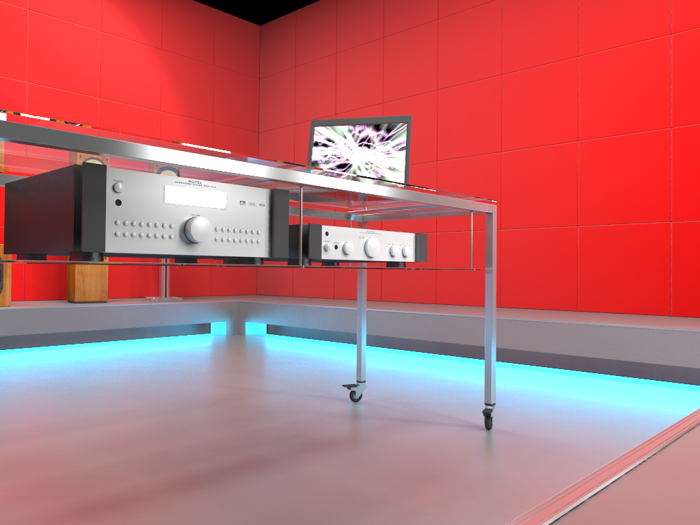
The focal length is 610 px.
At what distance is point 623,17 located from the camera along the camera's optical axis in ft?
11.2

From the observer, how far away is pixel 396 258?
5.11 feet

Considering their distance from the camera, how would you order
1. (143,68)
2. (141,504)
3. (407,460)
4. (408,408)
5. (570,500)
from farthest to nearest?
(143,68)
(408,408)
(407,460)
(141,504)
(570,500)

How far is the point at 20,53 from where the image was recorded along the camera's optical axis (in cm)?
413

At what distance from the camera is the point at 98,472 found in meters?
1.40

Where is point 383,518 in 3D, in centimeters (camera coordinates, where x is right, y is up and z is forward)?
(6, -49, 115)

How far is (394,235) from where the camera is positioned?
155 cm

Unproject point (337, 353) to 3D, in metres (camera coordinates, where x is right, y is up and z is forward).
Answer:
(-0.07, -0.52, 3.47)

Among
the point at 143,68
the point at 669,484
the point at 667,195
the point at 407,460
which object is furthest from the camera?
the point at 143,68

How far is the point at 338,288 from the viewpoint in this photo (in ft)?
16.0

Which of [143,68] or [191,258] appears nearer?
[191,258]

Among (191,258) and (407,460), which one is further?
(407,460)

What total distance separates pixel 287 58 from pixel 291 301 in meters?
2.31

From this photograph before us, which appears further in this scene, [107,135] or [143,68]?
[143,68]

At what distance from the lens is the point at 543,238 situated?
370 cm

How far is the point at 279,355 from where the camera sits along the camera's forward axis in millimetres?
3393

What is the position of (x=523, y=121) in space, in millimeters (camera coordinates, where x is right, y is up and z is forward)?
(1090, 885, 3800)

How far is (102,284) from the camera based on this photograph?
3984 mm

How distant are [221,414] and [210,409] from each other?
3.8 inches

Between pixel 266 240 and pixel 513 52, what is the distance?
3.16 meters

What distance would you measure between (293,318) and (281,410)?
2.01 metres

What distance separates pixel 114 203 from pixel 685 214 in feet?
9.98

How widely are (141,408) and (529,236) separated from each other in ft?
8.46
